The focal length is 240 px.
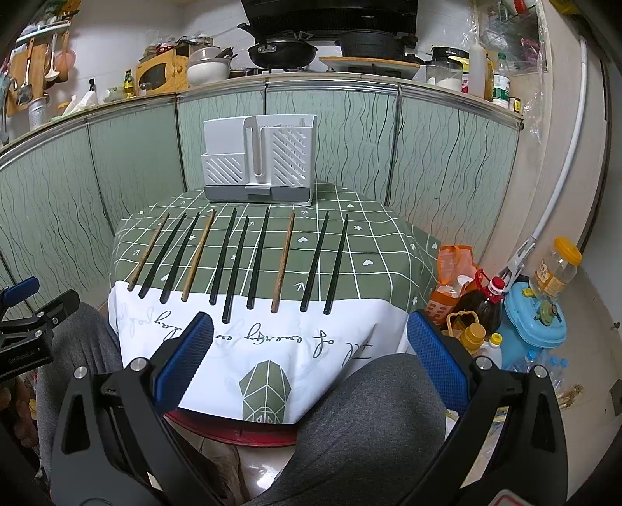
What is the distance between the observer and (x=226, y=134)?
1.426 ft

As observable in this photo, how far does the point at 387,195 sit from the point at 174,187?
0.921m

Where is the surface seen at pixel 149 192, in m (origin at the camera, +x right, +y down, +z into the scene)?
(-0.668, -0.236, 0.819)

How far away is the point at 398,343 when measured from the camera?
29.5 cm

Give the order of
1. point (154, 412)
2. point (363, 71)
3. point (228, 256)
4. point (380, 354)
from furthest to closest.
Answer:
point (363, 71) > point (228, 256) > point (380, 354) > point (154, 412)

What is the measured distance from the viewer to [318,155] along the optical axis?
0.778 meters

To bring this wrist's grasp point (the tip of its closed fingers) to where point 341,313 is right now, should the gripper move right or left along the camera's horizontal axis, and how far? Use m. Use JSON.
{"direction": "right", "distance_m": 0.036}

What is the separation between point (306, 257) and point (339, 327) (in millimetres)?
131

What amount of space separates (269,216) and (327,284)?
0.204 m

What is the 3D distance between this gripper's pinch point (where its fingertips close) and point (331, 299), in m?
0.156

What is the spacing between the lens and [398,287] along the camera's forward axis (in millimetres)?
308

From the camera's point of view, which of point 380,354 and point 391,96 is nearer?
point 380,354

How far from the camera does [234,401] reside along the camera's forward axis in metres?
0.173

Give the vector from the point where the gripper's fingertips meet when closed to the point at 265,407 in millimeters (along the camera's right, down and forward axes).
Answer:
(-39, 101, 43)

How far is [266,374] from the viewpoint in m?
0.194

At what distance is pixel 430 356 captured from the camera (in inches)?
3.28

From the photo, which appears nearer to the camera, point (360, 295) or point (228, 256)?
point (360, 295)

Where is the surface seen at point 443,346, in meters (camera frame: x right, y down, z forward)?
(0.053, 0.038, 0.078)

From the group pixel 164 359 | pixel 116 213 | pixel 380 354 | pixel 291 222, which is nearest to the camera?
pixel 164 359

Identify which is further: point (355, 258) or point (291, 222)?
point (291, 222)

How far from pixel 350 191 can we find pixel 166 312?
48.2cm

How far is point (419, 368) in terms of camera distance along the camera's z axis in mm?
209

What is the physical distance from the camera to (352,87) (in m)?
0.617

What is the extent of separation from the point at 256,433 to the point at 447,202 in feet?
2.695

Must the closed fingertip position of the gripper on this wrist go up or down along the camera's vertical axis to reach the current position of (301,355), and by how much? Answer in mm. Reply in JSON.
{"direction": "down", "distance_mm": 67}

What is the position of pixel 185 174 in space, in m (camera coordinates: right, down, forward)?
(-0.585, -0.353, 0.983)

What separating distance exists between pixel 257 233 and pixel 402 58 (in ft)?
3.009
